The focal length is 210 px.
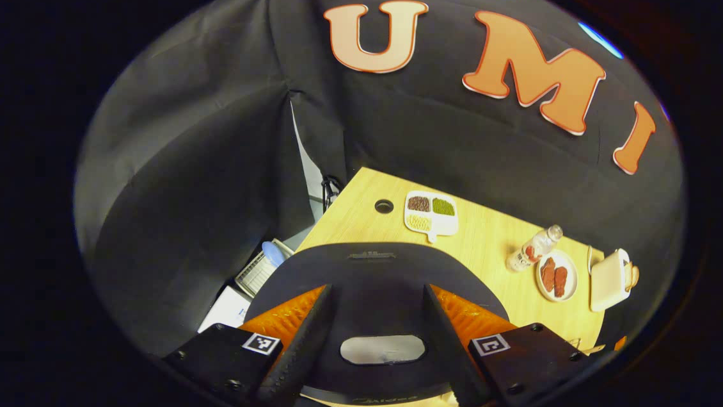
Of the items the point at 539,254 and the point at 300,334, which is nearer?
the point at 300,334

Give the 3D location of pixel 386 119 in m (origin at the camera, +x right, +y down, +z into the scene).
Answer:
(0.075, -0.302, 0.595)

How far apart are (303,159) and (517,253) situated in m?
1.048

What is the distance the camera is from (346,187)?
2.163ft

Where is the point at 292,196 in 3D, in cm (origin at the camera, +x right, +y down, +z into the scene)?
(-37.5, -4.3, 105.8)

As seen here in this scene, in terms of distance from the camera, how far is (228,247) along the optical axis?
2.421 ft

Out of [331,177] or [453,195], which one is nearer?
[453,195]

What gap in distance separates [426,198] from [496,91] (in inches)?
16.02

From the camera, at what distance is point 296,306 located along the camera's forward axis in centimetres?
11.5

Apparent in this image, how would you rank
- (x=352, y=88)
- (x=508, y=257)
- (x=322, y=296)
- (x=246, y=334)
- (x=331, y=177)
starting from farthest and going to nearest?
(x=331, y=177) → (x=352, y=88) → (x=508, y=257) → (x=322, y=296) → (x=246, y=334)

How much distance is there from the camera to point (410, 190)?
2.128ft

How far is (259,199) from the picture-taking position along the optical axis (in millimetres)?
834

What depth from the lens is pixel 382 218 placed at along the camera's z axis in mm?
568

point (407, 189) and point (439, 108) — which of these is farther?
point (407, 189)

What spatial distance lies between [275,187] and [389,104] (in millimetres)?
655

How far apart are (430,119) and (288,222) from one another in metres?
0.953

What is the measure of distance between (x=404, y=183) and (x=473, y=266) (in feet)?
1.223

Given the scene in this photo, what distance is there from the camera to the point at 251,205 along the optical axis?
2.618 feet

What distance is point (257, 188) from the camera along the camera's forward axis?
0.797 meters

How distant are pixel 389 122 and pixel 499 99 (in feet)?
1.136

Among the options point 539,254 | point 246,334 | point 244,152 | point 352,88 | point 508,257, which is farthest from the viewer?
point 244,152

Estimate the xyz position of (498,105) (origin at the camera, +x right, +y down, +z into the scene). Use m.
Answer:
(0.323, -0.271, 0.358)

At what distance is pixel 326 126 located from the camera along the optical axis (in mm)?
826
